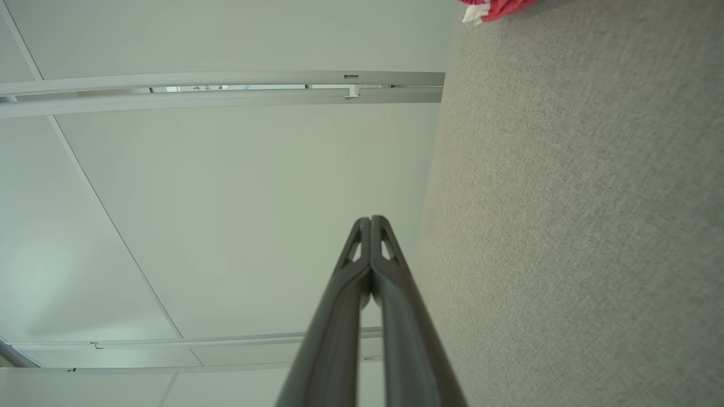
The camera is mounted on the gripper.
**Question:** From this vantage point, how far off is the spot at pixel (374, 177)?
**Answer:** 76.6 centimeters

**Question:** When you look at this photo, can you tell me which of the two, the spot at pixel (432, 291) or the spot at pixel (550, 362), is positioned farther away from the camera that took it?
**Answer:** the spot at pixel (432, 291)

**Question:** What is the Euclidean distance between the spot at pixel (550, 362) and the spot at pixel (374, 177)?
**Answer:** 62.5 centimeters

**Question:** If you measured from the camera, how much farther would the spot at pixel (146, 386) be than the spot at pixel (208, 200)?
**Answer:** 27.3 centimeters

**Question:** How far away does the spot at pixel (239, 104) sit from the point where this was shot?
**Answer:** 64.1 centimeters

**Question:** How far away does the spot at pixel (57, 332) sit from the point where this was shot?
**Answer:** 97.5 centimeters

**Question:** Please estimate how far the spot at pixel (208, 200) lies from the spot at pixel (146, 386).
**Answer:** 87.3 centimeters

